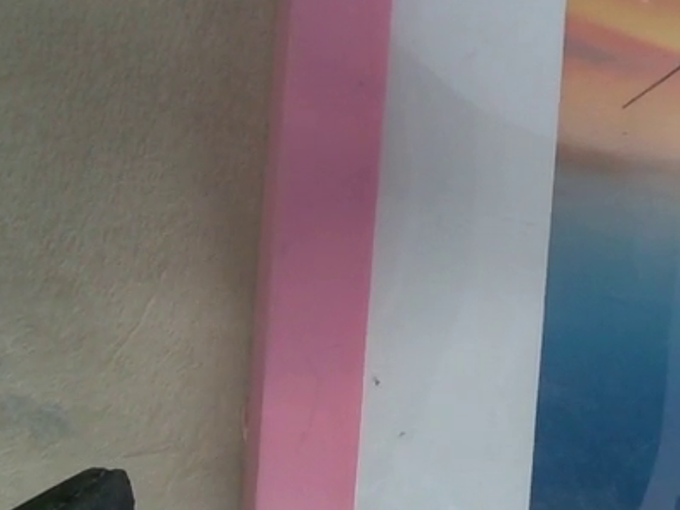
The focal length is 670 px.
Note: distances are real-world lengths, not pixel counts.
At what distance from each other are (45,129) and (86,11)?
0.082ft

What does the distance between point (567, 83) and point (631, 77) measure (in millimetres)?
19

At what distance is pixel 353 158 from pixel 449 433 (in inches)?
2.74

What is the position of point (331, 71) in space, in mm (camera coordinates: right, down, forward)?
(-1, -39, 144)

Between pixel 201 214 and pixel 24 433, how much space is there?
5.5 cm

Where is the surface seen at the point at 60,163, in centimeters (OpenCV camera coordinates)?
(-5.5, -1.8, 14.0)

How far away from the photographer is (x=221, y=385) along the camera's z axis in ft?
0.488

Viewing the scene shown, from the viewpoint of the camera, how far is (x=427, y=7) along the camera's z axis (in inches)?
6.07

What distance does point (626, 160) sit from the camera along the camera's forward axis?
0.549 feet

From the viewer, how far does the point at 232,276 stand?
0.149 meters

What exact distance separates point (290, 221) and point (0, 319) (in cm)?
5.9

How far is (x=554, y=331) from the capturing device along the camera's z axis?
165 millimetres

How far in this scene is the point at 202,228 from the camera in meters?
0.147

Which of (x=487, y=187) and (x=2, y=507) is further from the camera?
(x=487, y=187)

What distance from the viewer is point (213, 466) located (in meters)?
0.148

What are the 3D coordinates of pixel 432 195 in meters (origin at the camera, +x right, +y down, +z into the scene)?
(0.022, -0.014, 0.156)

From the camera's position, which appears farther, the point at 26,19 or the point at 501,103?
the point at 501,103

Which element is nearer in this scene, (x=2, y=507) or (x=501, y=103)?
(x=2, y=507)

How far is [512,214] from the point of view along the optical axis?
0.527 feet

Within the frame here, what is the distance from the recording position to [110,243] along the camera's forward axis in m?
0.143

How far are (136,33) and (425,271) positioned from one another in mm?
80
